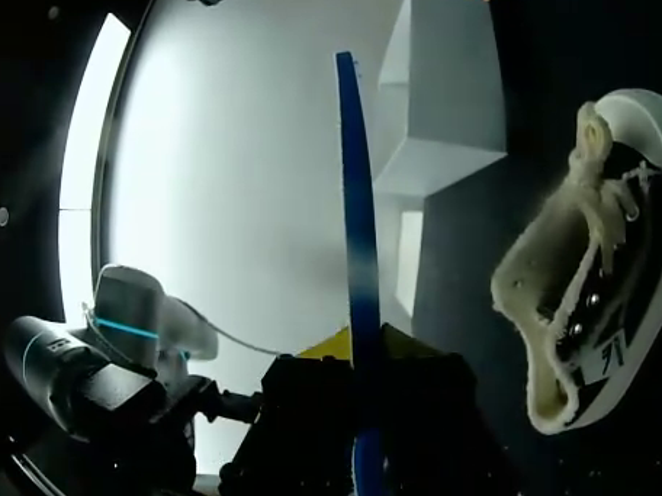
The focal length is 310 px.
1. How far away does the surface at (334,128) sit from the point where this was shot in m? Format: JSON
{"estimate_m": 1.59}
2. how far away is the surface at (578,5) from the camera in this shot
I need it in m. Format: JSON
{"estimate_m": 0.15}
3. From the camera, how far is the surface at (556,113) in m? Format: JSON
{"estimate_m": 0.23}
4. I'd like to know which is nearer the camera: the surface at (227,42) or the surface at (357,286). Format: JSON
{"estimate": "surface at (357,286)"}
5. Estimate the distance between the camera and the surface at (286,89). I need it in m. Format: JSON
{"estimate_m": 1.57}
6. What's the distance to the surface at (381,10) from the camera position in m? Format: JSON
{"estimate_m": 1.51}
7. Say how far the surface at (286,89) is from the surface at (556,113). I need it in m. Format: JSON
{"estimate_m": 1.62}
